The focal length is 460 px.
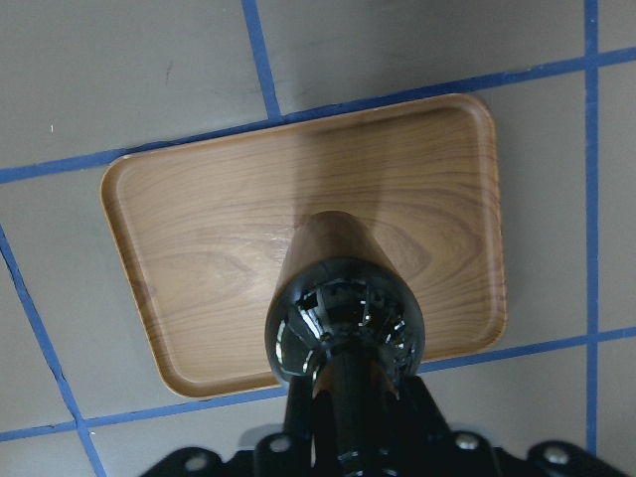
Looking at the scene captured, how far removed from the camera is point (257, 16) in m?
0.332

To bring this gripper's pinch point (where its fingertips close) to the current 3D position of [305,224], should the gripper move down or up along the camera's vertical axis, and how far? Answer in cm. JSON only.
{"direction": "up", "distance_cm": 6.9}

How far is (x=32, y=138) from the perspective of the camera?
0.355 meters

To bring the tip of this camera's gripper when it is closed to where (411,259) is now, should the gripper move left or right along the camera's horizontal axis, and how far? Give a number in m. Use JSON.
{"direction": "right", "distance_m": 0.064}

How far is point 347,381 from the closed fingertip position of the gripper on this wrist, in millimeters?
18

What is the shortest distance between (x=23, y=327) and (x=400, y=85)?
15.02 inches

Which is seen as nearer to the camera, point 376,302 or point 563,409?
point 376,302

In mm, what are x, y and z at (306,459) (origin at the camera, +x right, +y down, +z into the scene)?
(-4, 54, 111)

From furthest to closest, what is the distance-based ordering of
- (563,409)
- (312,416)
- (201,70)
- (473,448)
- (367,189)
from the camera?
1. (563,409)
2. (367,189)
3. (201,70)
4. (312,416)
5. (473,448)

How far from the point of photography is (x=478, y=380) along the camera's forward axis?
1.420ft

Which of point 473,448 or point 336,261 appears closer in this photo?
point 473,448

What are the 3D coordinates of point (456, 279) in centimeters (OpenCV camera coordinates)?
(11.6, 3.7, 39.8)

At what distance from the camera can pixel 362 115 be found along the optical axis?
354mm

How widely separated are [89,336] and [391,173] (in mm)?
299

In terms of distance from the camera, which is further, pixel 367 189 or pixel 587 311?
pixel 587 311

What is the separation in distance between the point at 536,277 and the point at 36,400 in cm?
47.0

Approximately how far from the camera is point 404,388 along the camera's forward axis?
0.490 feet

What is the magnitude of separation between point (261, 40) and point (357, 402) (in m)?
0.284

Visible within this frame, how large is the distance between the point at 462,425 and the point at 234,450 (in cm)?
22.5

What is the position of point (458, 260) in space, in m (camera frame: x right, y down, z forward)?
(0.116, 0.020, 0.393)

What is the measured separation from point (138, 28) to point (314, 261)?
0.241m

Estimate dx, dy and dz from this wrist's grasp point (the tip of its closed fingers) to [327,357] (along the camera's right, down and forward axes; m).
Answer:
(-0.010, -0.015, 0.008)

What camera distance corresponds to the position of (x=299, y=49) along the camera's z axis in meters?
0.339

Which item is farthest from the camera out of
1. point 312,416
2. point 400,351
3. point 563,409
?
point 563,409

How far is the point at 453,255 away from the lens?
0.391 meters

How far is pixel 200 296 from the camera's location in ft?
1.307

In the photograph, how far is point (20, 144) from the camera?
356 millimetres
